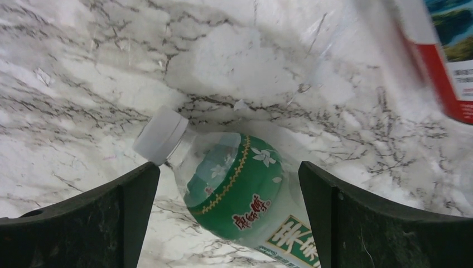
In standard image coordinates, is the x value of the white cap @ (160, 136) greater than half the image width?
no
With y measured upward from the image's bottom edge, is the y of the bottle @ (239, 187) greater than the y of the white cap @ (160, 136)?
no
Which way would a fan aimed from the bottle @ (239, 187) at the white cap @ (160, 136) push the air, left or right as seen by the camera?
left
